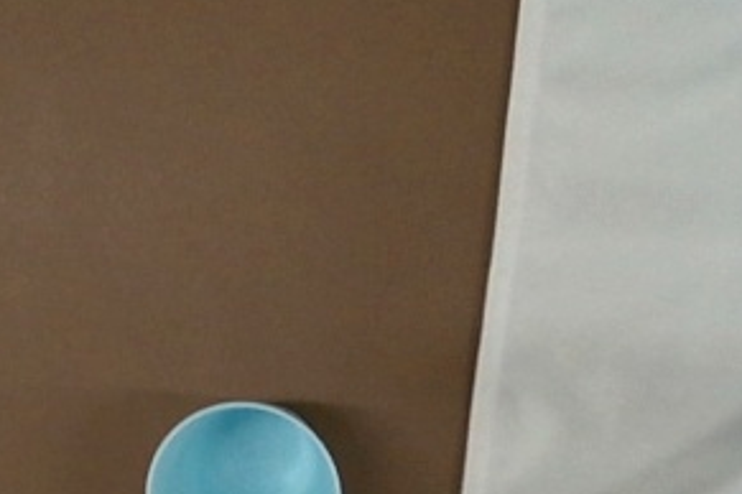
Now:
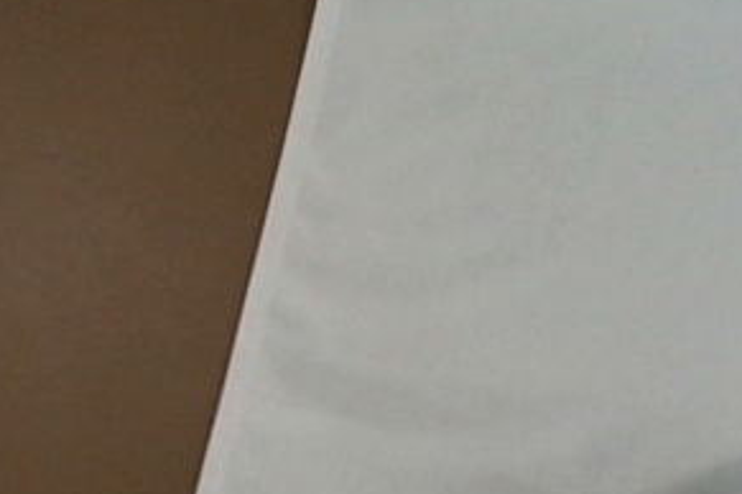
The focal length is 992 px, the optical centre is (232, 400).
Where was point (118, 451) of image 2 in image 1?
[387, 314]
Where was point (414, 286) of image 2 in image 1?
[688, 79]
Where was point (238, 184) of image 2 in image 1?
[478, 0]
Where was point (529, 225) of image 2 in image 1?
out of view
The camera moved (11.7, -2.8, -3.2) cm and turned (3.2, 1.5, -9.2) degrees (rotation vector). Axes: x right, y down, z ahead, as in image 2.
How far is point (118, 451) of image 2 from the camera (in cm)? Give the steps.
Same point in image 1: (387, 314)
Lens distortion: small
With the camera's turn undone = (387, 314) rotated by (-3.2, -1.5, 9.2) degrees = (367, 393)
Shift in x = 367 - 118 = 249 px
Pixels from centre = 367 - 232 = 135 px
Depth = (focal length * move right - pixels from centre * move ahead) / shift = (992 * 11.7 - 135 * (-3.2)) / 249 = (11606.4 - (-432)) / 249 = 12038.4 / 249 = 48.3 cm
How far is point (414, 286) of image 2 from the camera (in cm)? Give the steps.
Same point in image 1: (688, 79)
Lens distortion: small
With the camera's turn undone = (688, 79) rotated by (-3.2, -1.5, 9.2) degrees = (691, 215)
Shift in x = 691 - 414 = 277 px
Pixels from centre = 691 - 232 = 459 px
Depth = (focal length * move right - pixels from centre * move ahead) / shift = (992 * 11.7 - 459 * (-3.2)) / 277 = (11606.4 - (-1468.8)) / 277 = 13075.2 / 277 = 47.2 cm
